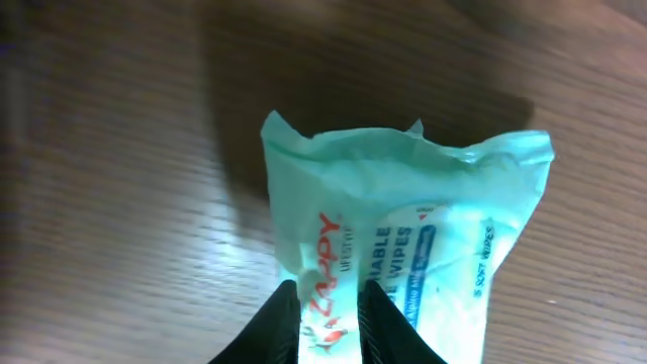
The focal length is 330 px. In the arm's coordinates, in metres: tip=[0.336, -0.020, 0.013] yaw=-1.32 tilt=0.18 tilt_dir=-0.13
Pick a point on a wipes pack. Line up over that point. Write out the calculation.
Wipes pack: pixel (402, 210)
Spot straight below the gripper: (322, 298)
Error right in the image ≈ 0.022 m
Error up in the image ≈ 0.028 m
Image right, in the arm's axes = (cos(yaw), sin(yaw)) = (cos(-1.32), sin(-1.32)) = (0.248, -0.969)
Image up, in the arm's axes = (-sin(yaw), cos(yaw)) = (0.969, 0.248)
Move = error right × image right + error up × image up = 0.022 × (0.248, -0.969) + 0.028 × (0.969, 0.248) = (0.033, -0.014) m
Goal = tip + move = (0.336, -0.020) + (0.033, -0.014) = (0.369, -0.034) m
Length of the move = √(0.033² + (-0.014)²) = 0.036 m
Already lined up (within 0.02 m)? 0.036 ≥ 0.02, so no
